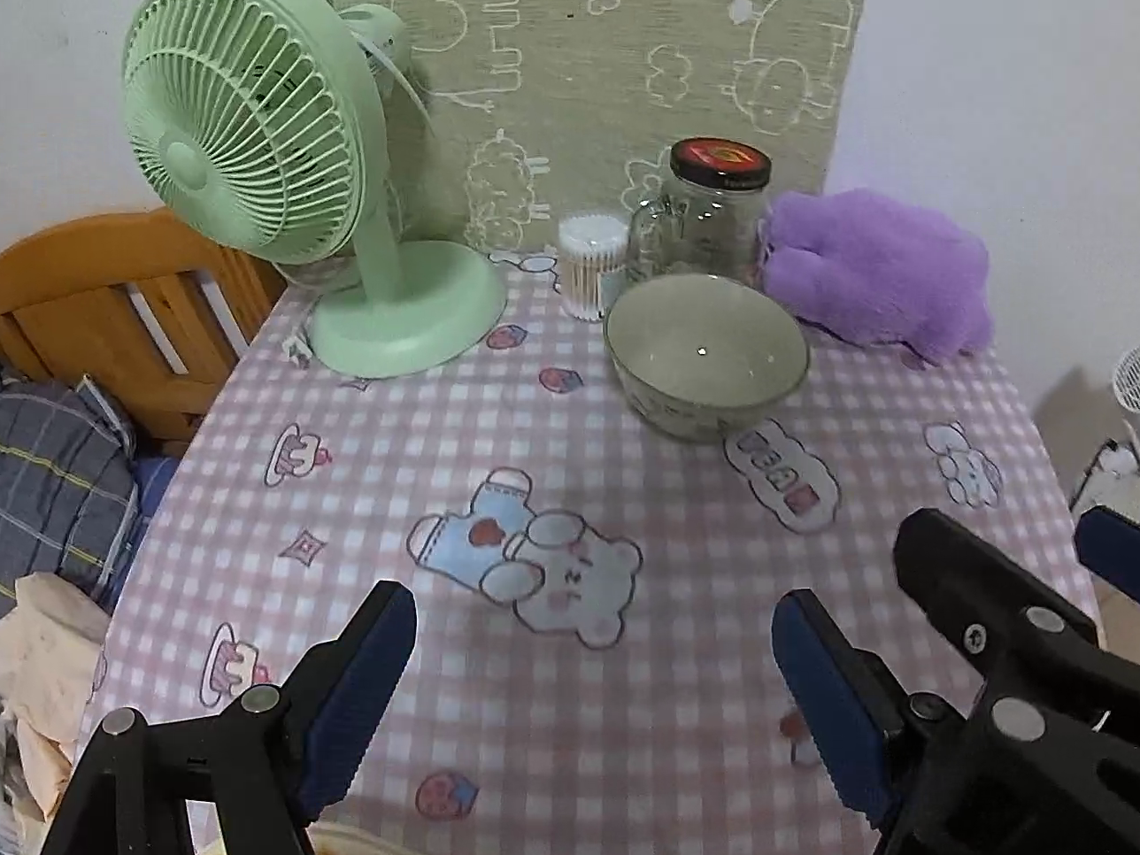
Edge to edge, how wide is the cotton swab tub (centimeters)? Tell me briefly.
Around 5.1 cm, I'd say.
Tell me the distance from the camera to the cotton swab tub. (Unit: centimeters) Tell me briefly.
38.5 cm or so.
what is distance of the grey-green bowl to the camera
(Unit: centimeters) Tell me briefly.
I'd estimate 35.8 cm.
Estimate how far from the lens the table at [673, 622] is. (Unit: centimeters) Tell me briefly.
Estimated at 27.8 cm.
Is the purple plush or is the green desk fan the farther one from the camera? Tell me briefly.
I'd go with the purple plush.
